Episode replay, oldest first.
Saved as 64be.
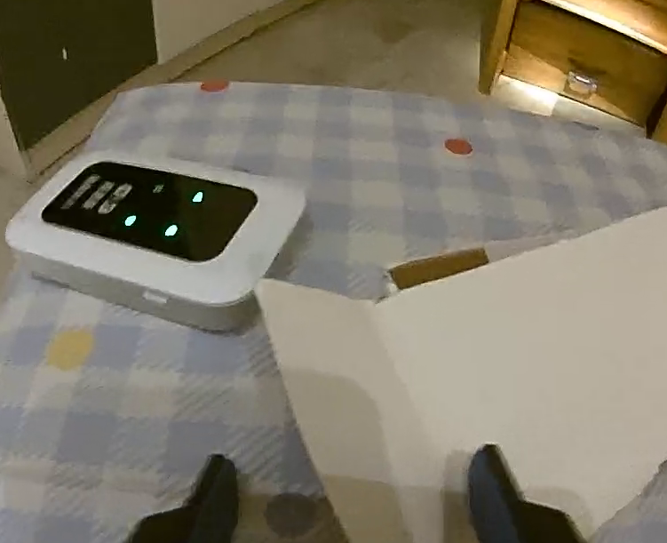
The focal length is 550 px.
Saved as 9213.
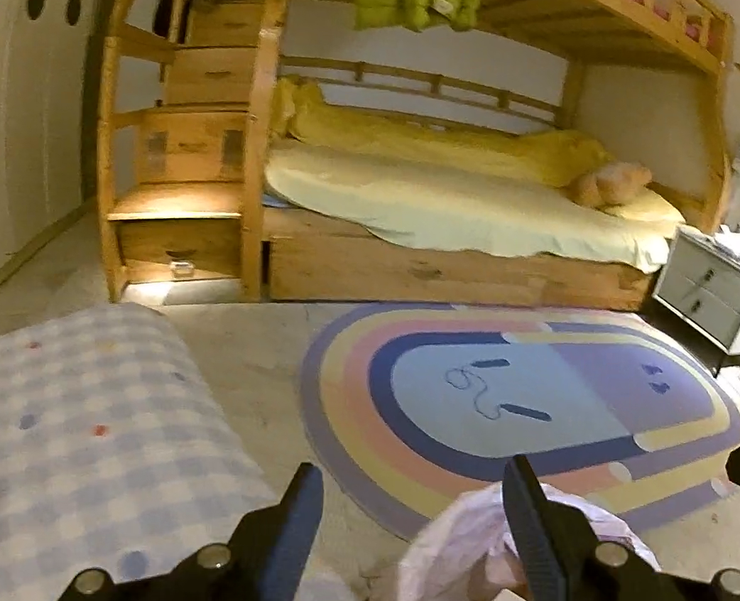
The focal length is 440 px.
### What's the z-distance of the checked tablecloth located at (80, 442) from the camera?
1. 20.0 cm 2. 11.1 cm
1

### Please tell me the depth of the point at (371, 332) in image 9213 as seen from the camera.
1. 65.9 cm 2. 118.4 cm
2

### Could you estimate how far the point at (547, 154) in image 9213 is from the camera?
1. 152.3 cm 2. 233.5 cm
2

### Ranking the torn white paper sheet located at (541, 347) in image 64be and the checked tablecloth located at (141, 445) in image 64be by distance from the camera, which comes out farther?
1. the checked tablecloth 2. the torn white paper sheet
2

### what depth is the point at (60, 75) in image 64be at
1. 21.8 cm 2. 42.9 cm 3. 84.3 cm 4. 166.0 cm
3

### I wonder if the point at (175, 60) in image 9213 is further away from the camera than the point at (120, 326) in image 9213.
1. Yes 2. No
1

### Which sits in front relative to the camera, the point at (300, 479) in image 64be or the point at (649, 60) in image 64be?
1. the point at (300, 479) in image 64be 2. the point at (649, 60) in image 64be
1

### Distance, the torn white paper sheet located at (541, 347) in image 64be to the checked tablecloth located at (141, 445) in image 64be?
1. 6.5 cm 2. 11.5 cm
2

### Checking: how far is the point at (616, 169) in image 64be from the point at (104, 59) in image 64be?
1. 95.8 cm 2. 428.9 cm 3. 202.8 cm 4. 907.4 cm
1

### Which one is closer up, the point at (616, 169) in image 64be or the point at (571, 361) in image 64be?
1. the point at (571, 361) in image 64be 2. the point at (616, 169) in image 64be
1

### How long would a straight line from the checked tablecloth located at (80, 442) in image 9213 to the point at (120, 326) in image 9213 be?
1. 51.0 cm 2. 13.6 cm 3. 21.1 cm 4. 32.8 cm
2

